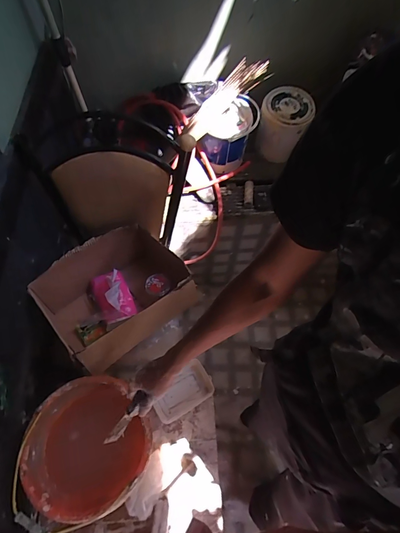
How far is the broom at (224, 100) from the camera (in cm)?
105.0
